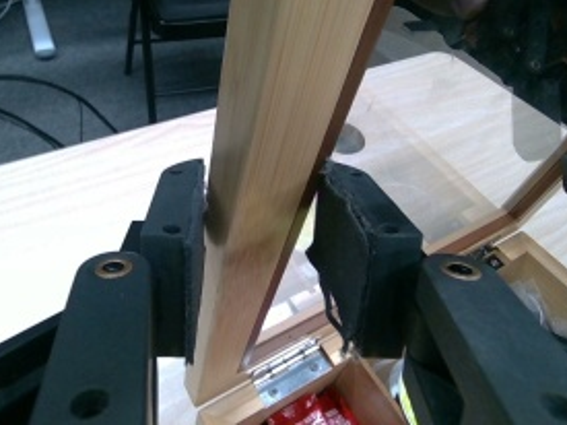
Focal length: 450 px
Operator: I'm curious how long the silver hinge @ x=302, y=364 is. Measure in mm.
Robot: 35 mm
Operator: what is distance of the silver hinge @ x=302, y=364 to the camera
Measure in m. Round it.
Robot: 0.21 m
